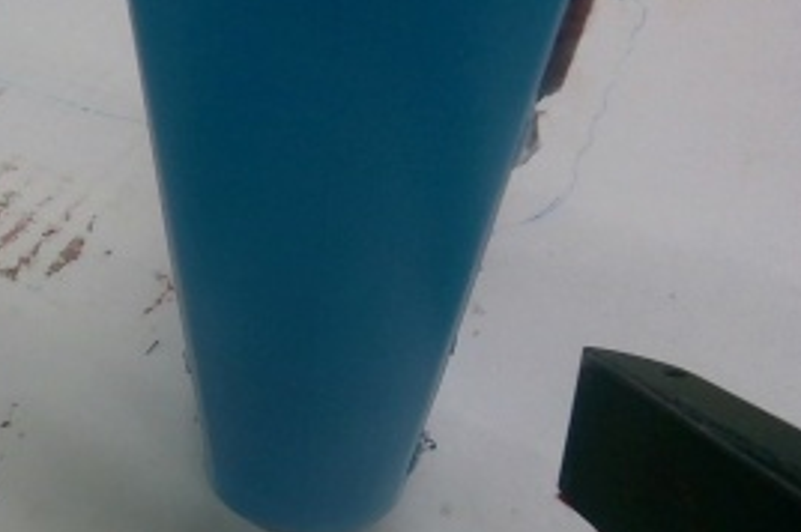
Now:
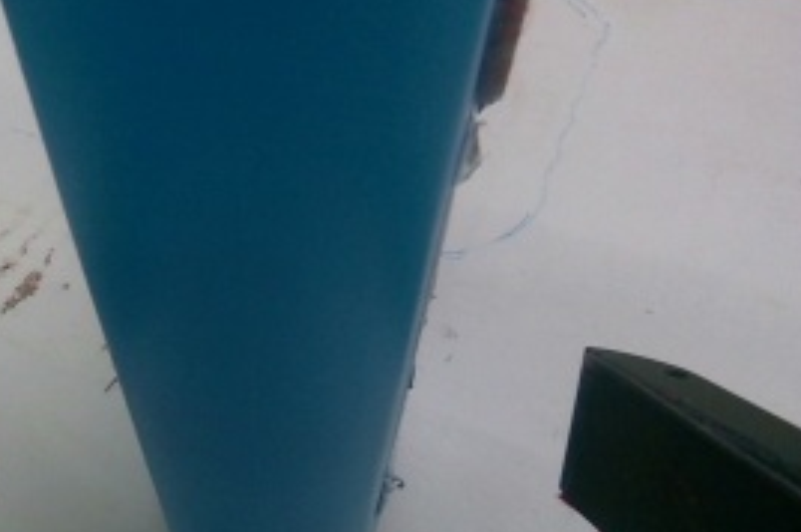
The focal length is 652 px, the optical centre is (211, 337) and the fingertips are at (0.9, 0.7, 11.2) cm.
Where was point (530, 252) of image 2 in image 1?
[558, 234]
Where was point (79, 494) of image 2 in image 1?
[120, 449]
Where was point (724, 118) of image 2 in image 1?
[758, 107]
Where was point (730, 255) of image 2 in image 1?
[755, 244]
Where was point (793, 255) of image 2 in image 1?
out of view
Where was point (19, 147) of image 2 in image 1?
[62, 117]
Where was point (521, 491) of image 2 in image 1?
[540, 460]
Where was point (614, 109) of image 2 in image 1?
[648, 95]
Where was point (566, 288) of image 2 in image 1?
[591, 270]
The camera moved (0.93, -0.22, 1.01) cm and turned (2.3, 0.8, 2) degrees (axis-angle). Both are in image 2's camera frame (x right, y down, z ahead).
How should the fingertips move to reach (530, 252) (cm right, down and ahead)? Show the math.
Same point in image 1: (558, 234)
Lens distortion: small, but there's too little parallax to triangulate reliably
Estimated depth ≈ 22.9 cm
Right of the camera = (x - centre x) × depth / focal length = (530 - 211) × 22.9 / 652 = 11.2 cm
Down from the camera = (y - centre y) × depth / focal length = (252 - 337) × 22.9 / 652 = -3.0 cm
From the fingertips = (right, down, depth) - fingertips = (11.2, -3.0, 22.9) - (0.9, 0.7, 11.2) = (10.3, -3.7, 11.7) cm
If I closed now, would that point be between the fingertips? no
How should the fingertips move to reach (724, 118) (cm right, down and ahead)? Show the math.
Same point in image 1: (758, 107)
Lens distortion: small
Without the rotation = (758, 107) rotated by (-2.3, -0.8, -2) degrees = (728, 120)
Shift in x = 728 - 724 = 4 px, too small to triangulate
Estimated depth ≈ 26.3 cm
Right of the camera ≈ 20.9 cm
Down from the camera ≈ -8.9 cm
From the fingertips = (right, down, depth) - fingertips = (20.9, -8.9, 26.3) - (0.9, 0.7, 11.2) = (20.0, -9.6, 15.1) cm
If I closed now, would that point be between the fingertips? no
